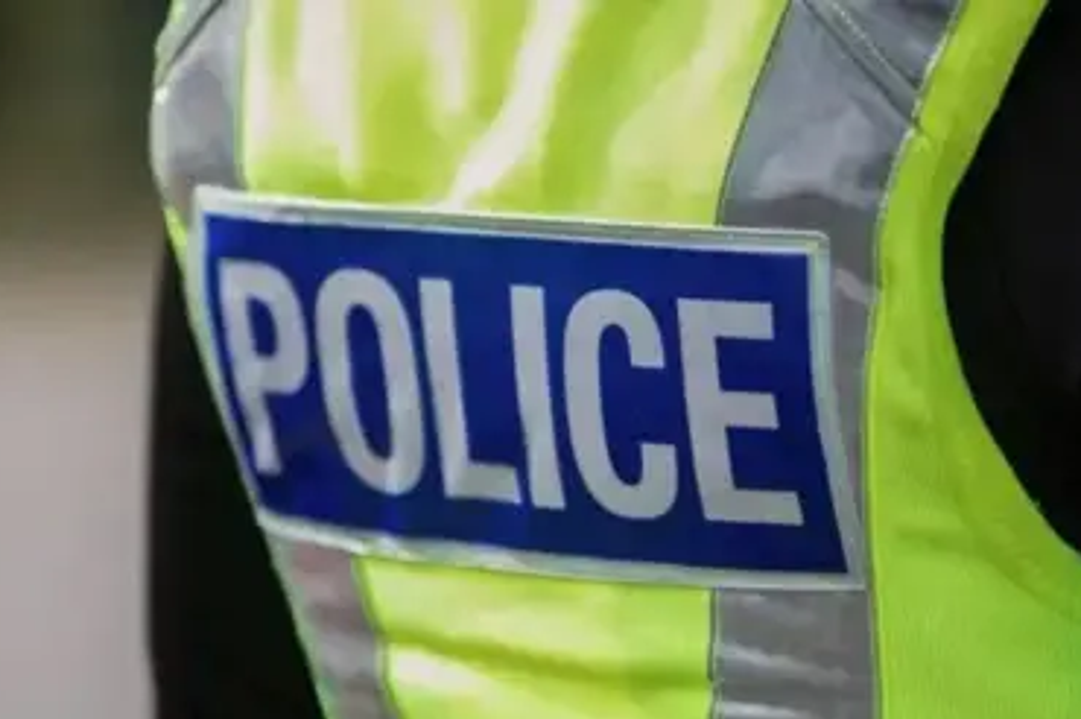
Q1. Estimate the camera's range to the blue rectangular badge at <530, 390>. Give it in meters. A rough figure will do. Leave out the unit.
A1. 1.70

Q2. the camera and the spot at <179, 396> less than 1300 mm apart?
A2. no

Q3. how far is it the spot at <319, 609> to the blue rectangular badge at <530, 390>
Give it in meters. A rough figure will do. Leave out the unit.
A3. 0.19

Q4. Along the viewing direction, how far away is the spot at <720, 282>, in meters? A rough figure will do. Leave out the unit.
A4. 1.63

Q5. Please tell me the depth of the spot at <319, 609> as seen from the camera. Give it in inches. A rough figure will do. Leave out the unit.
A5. 73

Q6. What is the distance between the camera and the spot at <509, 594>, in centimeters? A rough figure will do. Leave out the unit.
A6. 176

